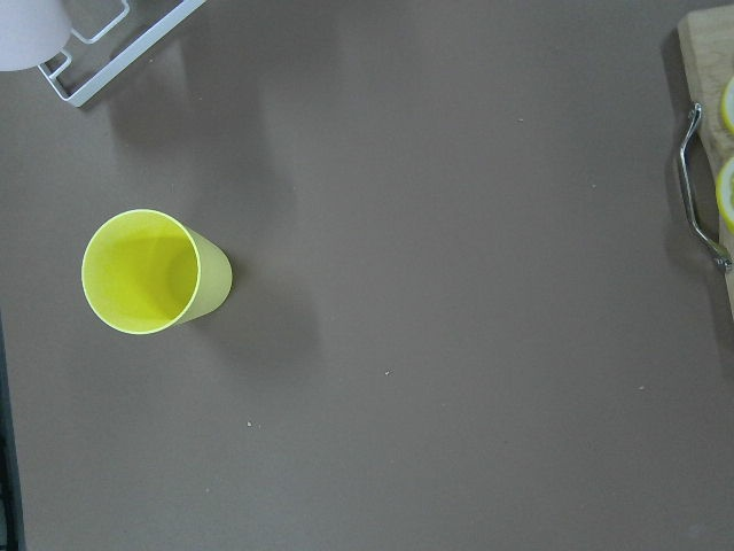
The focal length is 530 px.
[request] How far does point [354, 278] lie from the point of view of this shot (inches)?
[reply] approx. 15.1 in
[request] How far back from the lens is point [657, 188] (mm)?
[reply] approx. 364 mm
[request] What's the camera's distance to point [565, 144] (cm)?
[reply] approx. 37.2 cm
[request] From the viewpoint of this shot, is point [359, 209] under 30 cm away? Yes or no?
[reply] no
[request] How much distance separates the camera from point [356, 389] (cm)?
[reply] approx. 37.8 cm
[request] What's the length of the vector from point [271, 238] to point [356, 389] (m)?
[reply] approx. 0.126 m
